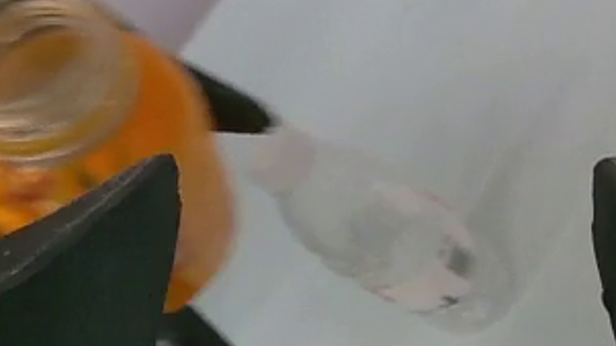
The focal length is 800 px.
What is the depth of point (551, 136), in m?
0.561
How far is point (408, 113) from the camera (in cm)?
63.8
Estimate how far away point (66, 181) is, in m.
0.181
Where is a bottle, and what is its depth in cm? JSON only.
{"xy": [373, 228], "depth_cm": 40.9}
